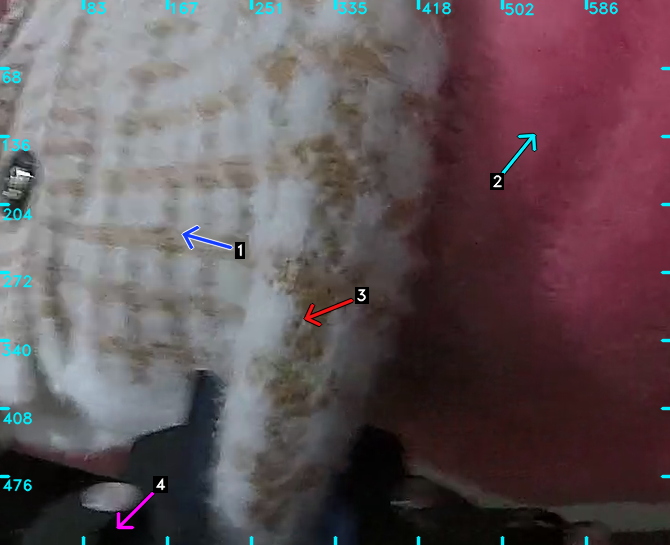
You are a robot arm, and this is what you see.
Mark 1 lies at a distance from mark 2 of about 6.7 centimeters.
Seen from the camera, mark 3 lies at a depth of 7.9 centimeters.
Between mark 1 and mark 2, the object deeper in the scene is mark 1.
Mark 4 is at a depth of 7.1 centimeters.
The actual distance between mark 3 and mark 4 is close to 4.0 centimeters.
